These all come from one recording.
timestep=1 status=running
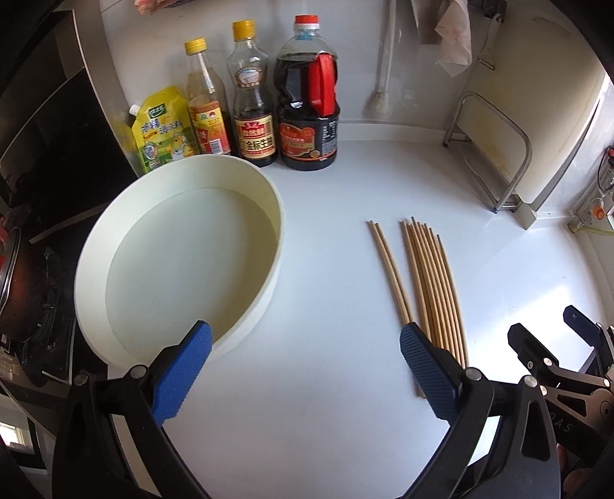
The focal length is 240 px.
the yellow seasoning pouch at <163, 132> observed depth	0.331 m
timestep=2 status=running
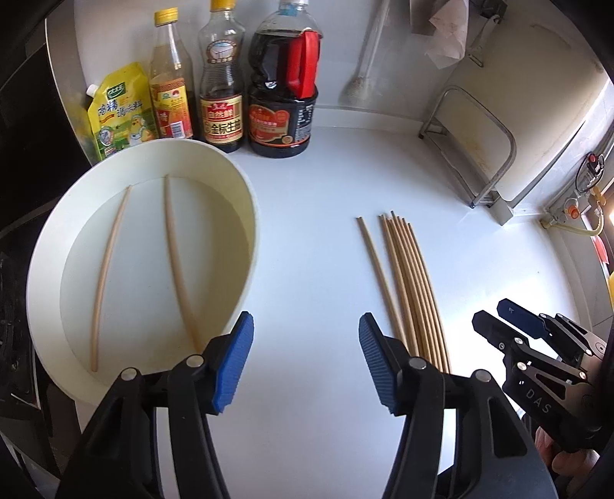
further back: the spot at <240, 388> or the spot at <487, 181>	The spot at <487, 181>
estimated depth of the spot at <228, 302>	0.201 m
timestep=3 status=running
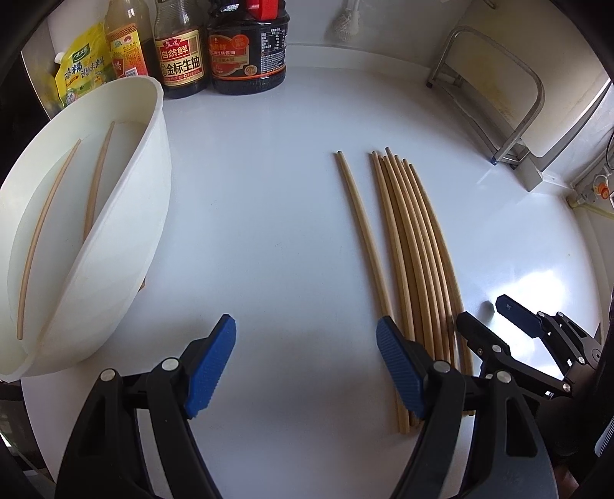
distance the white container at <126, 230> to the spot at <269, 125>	0.176 m
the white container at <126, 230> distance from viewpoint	0.092 m
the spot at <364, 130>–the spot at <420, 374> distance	0.235 m
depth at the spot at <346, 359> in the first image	0.227 m
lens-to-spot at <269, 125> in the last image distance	0.210 m
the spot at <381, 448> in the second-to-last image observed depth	0.172 m
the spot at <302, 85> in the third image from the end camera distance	0.264 m
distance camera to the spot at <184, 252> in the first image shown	0.269 m
